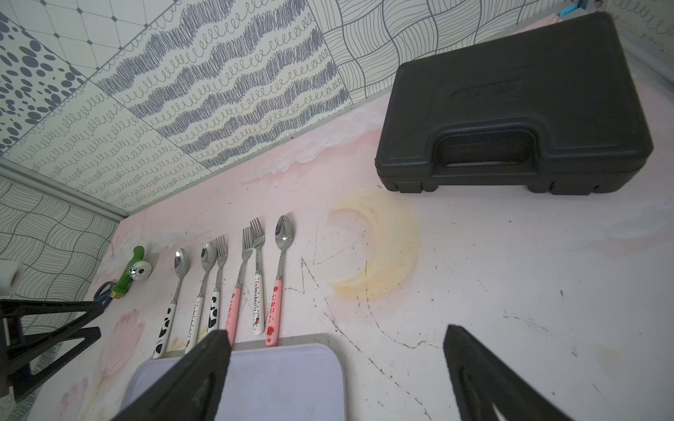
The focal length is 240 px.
nearer the camera, point (133, 144) or point (443, 260) = Point (443, 260).
point (516, 202) depth = 26.4 centimeters.
measured depth of point (96, 222) = 70.9 centimeters.
